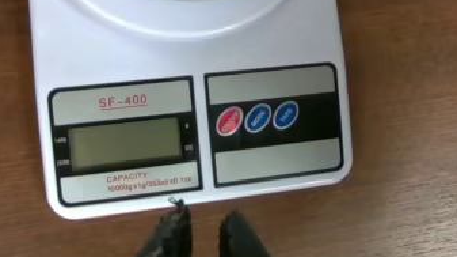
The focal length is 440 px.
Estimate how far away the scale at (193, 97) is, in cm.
21.8
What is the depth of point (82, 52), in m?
0.208
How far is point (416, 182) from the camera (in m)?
0.247
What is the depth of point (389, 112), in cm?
25.0
